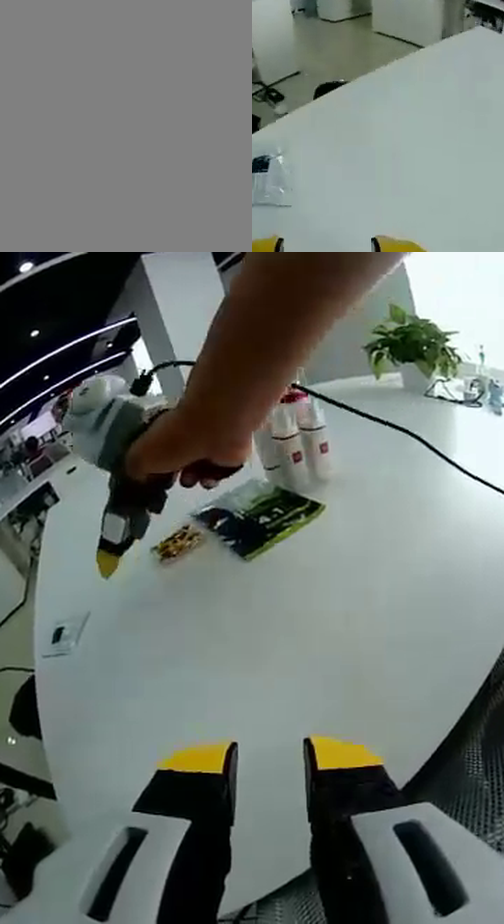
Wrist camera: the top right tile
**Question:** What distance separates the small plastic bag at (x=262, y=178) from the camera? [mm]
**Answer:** 170

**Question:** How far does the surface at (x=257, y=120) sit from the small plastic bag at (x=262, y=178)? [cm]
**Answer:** 127.3

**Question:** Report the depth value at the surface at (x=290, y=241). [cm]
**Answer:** 13.3

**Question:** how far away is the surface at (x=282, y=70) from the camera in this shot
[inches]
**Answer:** 65.9

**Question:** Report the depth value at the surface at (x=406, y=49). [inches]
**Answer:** 91.7

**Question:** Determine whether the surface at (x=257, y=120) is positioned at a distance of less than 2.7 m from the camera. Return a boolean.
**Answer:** true

